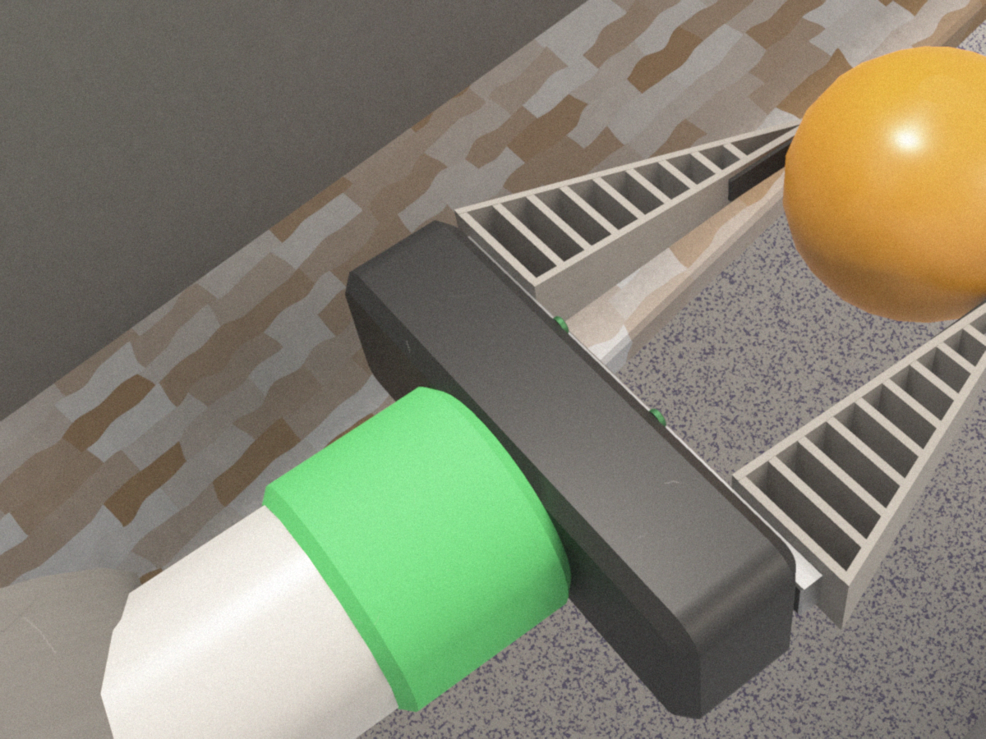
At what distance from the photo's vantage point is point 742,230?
0.453m

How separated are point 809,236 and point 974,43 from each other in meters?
1.018

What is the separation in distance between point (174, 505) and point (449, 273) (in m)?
0.150

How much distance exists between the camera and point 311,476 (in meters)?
0.283

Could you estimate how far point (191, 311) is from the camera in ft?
1.450

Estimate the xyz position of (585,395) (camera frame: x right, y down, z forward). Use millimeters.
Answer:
(20, 6, 293)

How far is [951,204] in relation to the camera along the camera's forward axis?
12.02 inches

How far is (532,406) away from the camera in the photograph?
0.293 meters

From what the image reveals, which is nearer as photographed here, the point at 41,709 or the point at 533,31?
the point at 41,709

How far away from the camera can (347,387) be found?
1.426 ft

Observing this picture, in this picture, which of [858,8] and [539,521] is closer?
[539,521]

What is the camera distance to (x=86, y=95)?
32.8 cm

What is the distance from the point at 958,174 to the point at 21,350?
0.264 metres

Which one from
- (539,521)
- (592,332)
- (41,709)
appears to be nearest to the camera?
(41,709)

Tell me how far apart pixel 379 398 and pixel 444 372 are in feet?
0.441

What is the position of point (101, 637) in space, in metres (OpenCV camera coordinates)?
(-0.076, 0.052, 0.266)

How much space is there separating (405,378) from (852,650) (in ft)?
2.752

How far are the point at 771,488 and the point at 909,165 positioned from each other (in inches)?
3.12

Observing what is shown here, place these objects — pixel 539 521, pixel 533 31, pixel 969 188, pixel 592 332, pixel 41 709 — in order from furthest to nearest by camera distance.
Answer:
pixel 533 31
pixel 592 332
pixel 969 188
pixel 539 521
pixel 41 709

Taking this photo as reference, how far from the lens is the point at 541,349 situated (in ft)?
0.990

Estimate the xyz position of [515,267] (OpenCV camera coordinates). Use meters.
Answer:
(0.005, -0.025, 0.332)

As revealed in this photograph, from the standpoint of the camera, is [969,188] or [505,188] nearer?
[969,188]

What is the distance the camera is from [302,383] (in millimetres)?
435
